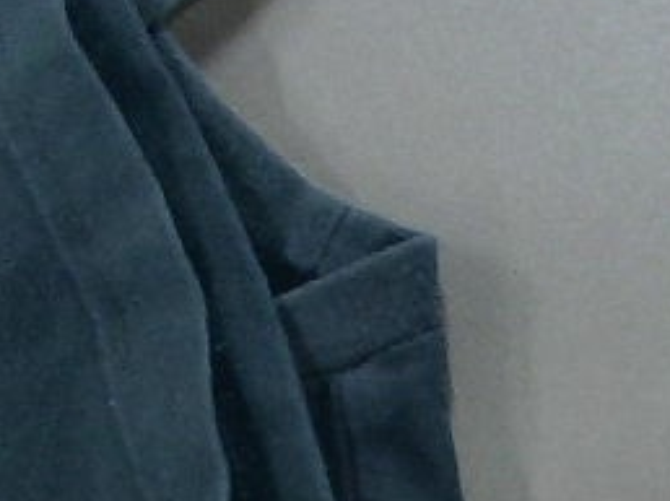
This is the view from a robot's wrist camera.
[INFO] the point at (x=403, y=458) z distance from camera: 0.190 m.
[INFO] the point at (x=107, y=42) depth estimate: 0.225 m.
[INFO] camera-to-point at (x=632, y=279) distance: 0.196 m.
